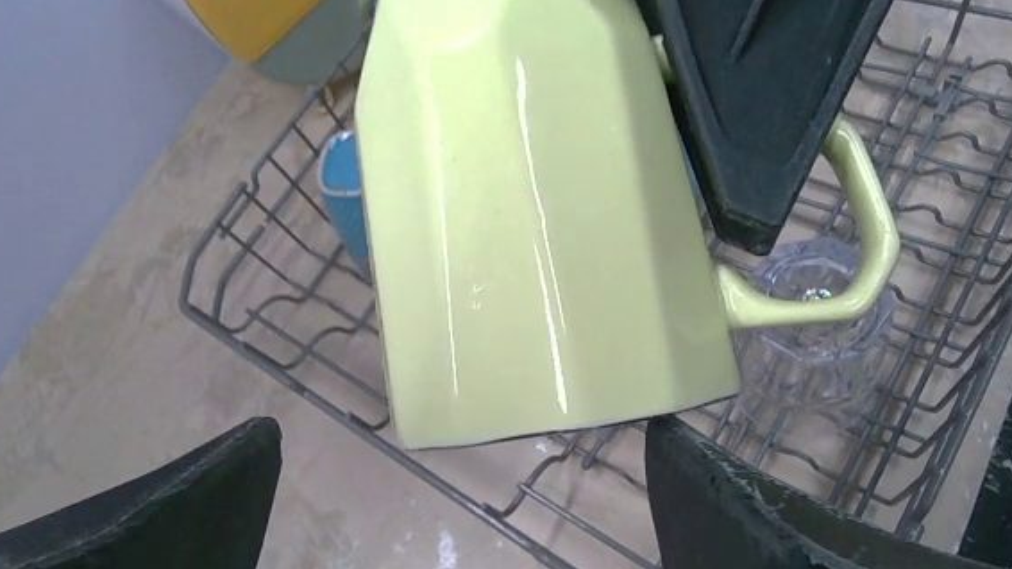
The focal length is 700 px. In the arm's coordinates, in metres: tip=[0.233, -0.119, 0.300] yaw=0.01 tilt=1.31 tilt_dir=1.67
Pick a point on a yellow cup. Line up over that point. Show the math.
Yellow cup: pixel (555, 296)
Where the gripper would land: (460, 436)
Offset right in the picture ~ 0.027 m
Offset up in the picture ~ 0.018 m
Picture right, in the arm's axes = (cos(yaw), sin(yaw)) = (cos(0.01), sin(0.01)) = (1.000, 0.010)
Picture up, in the arm's axes = (-sin(yaw), cos(yaw)) = (-0.010, 1.000)
Move = offset right * picture right + offset up * picture up = 0.027 * (1.000, 0.010) + 0.018 * (-0.010, 1.000) = (0.027, 0.018) m
Goal = tip + move = (0.233, -0.119) + (0.027, 0.018) = (0.260, -0.101) m
Length of the move = sqrt(0.027**2 + 0.018**2) = 0.032 m
Lined up before moving (within 0.02 m)? 0.032 >= 0.02, so no
